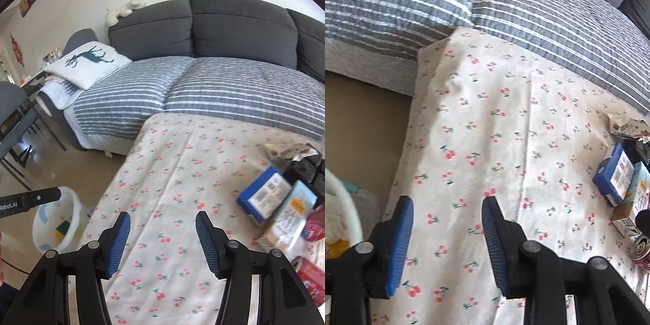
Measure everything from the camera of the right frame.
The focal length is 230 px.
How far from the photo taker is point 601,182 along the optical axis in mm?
311

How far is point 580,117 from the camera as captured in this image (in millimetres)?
364

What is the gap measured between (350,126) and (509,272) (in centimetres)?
58.0

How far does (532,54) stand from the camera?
370 millimetres

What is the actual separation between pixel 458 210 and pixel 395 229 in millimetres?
153

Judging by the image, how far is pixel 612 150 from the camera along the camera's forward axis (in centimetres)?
34.2

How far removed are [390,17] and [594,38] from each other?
1.358 ft

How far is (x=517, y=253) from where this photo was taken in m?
0.082

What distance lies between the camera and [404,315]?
0.174 m

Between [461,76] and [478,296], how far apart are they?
26.7 cm

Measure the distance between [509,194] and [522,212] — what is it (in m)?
0.025

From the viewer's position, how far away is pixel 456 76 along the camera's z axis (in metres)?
0.295

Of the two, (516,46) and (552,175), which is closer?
(552,175)

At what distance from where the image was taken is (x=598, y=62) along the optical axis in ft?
1.348

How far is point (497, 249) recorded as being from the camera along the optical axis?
0.301 feet

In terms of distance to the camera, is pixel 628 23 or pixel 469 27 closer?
pixel 469 27

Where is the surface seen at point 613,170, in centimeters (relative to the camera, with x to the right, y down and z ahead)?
(19.3, 1.6, 31.7)

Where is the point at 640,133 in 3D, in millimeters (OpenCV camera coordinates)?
(278, -43, 351)

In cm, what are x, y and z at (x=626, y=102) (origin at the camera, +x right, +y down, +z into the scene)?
(32.8, -12.9, 45.6)

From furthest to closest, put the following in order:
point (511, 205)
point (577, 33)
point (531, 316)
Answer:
point (577, 33)
point (511, 205)
point (531, 316)

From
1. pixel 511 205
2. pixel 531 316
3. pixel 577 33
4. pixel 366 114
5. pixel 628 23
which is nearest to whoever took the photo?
pixel 531 316

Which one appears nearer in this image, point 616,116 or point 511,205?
point 511,205

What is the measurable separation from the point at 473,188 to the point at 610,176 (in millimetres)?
206
